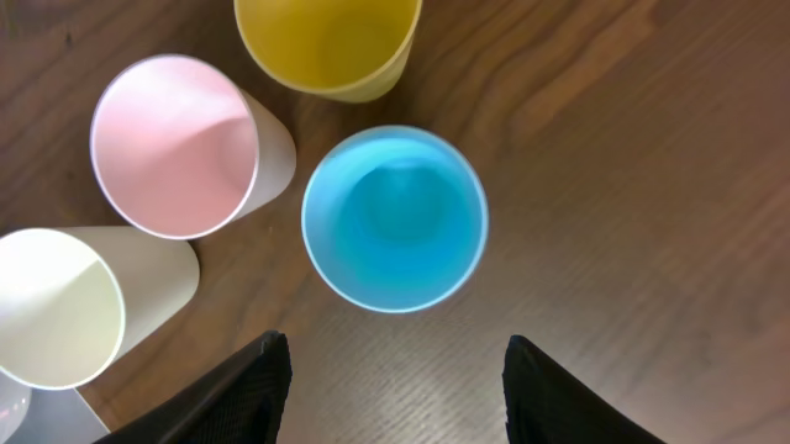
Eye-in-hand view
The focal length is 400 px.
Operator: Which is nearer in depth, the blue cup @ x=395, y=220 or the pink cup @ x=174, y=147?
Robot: the pink cup
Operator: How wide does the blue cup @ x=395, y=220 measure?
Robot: around 0.076 metres
